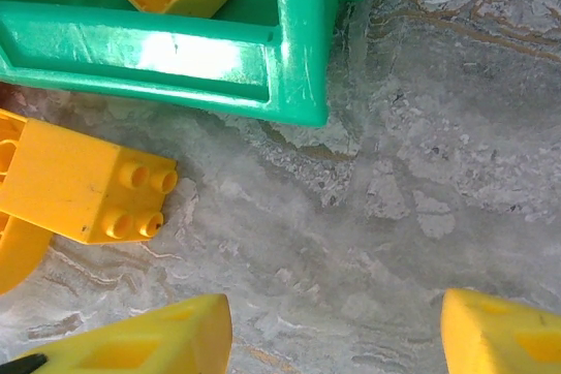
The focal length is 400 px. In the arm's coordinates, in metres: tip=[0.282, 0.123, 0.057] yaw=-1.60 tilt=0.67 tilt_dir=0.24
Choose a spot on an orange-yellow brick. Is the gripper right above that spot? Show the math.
Orange-yellow brick: pixel (84, 188)
Where the gripper would land: (362, 290)
Gap right in the image ≈ -0.081 m
Gap up in the image ≈ 0.034 m
Image right, in the arm's axes = (cos(yaw), sin(yaw)) = (cos(-1.60), sin(-1.60)) = (-0.029, -1.000)
Image up, in the arm's axes = (-sin(yaw), cos(yaw)) = (1.000, -0.029)
Move = gap right × image right + gap up × image up = -0.081 × (-0.029, -1.000) + 0.034 × (1.000, -0.029) = (0.036, 0.080) m
Target = tip + move = (0.282, 0.123) + (0.036, 0.080) = (0.318, 0.203) m
Length of the move = √(0.036² + 0.080²) = 0.088 m
Lined up (within 0.02 m)? 0.088 ≥ 0.02, so no
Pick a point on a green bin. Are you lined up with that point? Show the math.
Green bin: pixel (253, 60)
Where the gripper would land: (362, 290)
Gap right in the image ≈ -0.021 m
Gap up in the image ≈ 0.064 m
Image right, in the arm's axes = (cos(yaw), sin(yaw)) = (cos(-1.60), sin(-1.60)) = (-0.029, -1.000)
Image up, in the arm's axes = (-sin(yaw), cos(yaw)) = (1.000, -0.029)
Move = gap right × image right + gap up × image up = -0.021 × (-0.029, -1.000) + 0.064 × (1.000, -0.029) = (0.065, 0.019) m
Target = tip + move = (0.282, 0.123) + (0.065, 0.019) = (0.347, 0.142) m
Length of the move = √(0.065² + 0.019²) = 0.068 m
Lined up (within 0.02 m)? 0.068 ≥ 0.02, so no
